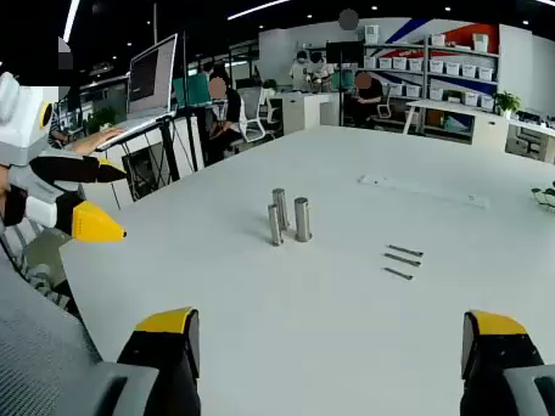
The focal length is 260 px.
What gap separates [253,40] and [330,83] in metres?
3.068

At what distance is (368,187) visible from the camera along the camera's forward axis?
1.743ft

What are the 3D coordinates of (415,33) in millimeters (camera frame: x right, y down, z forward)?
(2742, -3712, 3904)

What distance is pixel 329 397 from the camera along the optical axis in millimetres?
172

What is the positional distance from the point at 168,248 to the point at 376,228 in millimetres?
342

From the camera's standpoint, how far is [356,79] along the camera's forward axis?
3856mm

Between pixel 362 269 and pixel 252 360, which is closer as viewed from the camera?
pixel 252 360

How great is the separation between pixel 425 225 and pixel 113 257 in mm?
538

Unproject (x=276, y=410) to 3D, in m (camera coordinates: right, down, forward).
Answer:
(-0.009, 0.169, 0.166)

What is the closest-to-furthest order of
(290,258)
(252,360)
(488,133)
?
(252,360), (290,258), (488,133)

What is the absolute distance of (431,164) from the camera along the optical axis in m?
0.635

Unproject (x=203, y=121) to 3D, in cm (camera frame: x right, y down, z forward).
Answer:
(-77.3, -87.1, 245.5)

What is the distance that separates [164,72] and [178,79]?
1340 millimetres

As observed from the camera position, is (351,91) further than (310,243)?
Yes

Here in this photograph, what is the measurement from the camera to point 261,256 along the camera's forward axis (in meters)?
0.362

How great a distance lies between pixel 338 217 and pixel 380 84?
4218mm

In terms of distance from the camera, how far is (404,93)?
437.4 cm

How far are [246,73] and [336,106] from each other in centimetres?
327.0

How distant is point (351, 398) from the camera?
167mm

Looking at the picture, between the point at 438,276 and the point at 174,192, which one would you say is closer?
the point at 438,276

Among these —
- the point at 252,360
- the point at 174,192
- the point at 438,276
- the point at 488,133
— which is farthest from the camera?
the point at 488,133

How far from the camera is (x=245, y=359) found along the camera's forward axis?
21.7 cm

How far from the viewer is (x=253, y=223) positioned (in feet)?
1.458
